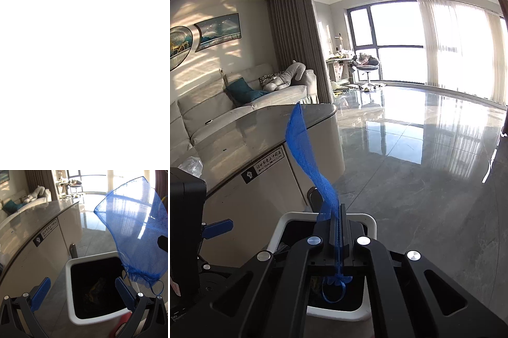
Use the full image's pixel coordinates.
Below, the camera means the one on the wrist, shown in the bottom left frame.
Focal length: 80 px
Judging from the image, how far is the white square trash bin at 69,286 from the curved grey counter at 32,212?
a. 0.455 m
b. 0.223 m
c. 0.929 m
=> a.
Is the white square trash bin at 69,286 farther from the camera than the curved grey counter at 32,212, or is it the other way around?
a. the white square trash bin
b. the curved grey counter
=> b.
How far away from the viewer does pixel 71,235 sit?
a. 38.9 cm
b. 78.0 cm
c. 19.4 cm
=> a.
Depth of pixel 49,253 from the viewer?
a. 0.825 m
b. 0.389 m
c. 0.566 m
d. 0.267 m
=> d.
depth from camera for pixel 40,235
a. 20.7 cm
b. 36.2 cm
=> a.
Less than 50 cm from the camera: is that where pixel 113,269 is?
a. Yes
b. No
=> a.
